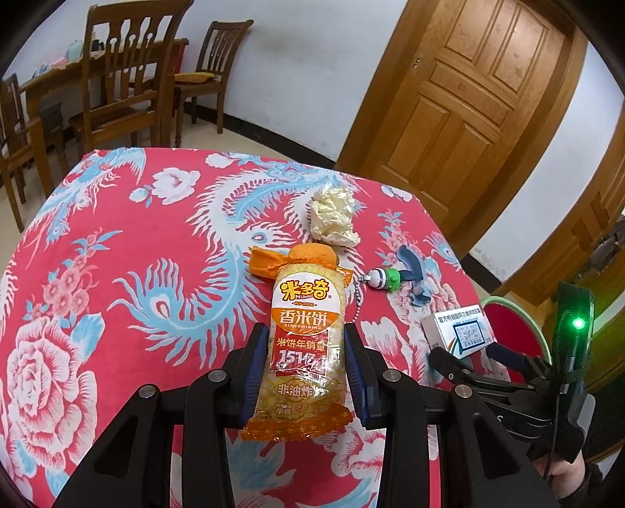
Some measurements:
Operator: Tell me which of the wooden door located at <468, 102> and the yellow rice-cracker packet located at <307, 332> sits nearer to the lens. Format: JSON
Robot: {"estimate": "yellow rice-cracker packet"}
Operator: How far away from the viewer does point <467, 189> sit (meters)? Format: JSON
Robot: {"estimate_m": 1.207}
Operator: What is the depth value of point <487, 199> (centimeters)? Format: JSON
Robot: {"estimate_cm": 108.6}
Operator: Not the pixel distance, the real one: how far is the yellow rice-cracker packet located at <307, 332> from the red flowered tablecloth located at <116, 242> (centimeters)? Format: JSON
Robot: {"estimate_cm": 18.3}
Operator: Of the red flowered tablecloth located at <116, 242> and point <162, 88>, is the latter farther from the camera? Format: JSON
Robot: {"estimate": true}
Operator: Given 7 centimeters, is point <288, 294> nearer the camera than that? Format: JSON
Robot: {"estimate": false}
